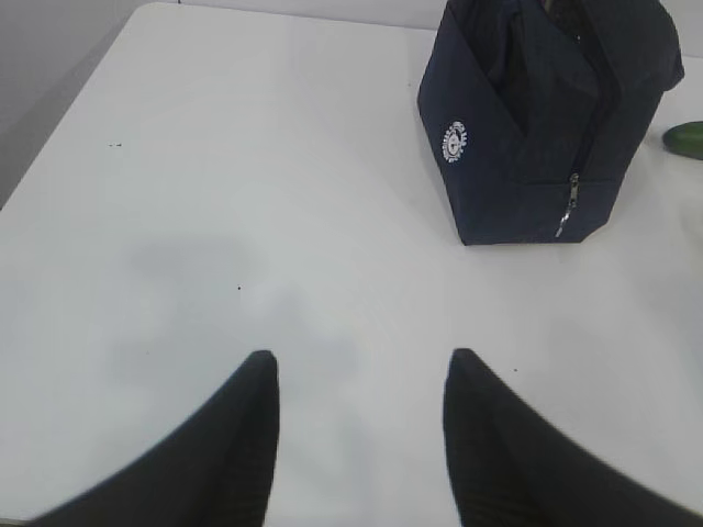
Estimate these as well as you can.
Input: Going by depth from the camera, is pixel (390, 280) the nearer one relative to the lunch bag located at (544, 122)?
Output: No.
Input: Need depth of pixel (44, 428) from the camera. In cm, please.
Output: 31.7 cm.
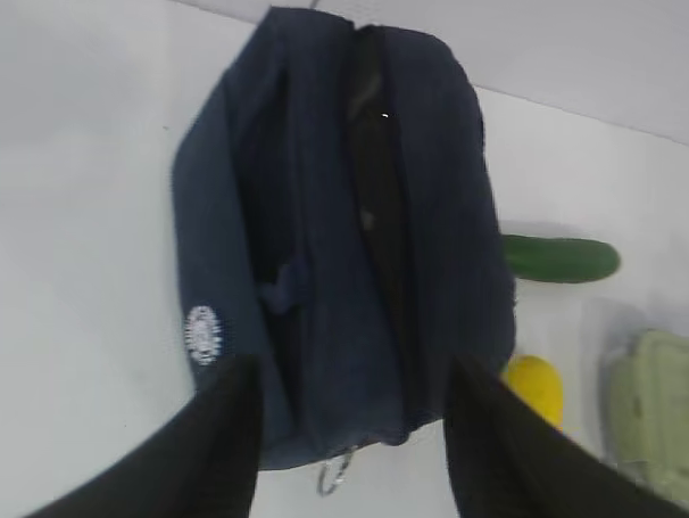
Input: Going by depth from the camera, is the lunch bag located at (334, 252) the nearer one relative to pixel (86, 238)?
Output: Yes.
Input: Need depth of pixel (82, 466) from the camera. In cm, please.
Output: 29.9 cm.
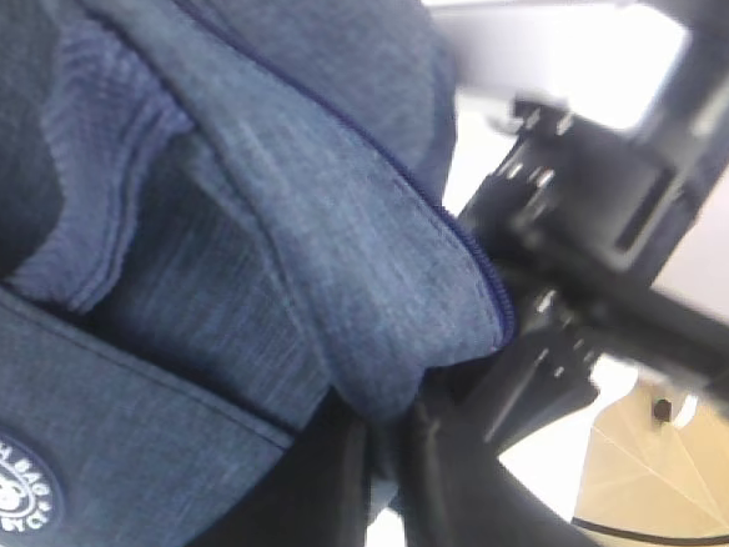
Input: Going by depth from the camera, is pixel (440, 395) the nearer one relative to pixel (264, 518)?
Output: No.
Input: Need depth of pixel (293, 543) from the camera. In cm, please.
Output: 6.6 cm.
